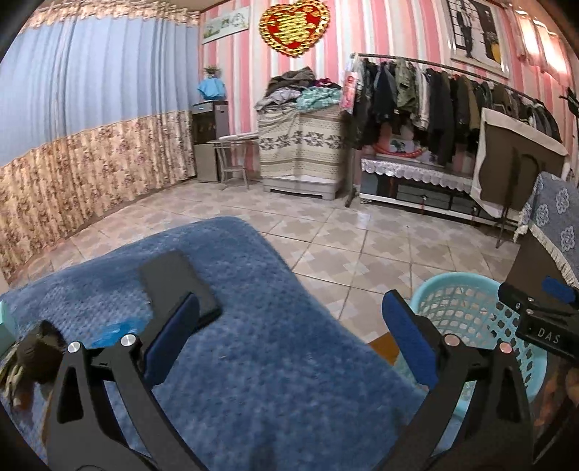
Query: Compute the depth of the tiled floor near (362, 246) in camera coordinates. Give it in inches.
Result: 51.8
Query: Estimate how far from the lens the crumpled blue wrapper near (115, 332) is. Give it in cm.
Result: 15.6
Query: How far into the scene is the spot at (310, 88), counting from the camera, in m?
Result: 1.678
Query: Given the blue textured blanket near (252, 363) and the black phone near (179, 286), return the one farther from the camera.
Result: black phone
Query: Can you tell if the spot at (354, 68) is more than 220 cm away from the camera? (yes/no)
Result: no
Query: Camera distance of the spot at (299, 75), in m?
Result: 1.687
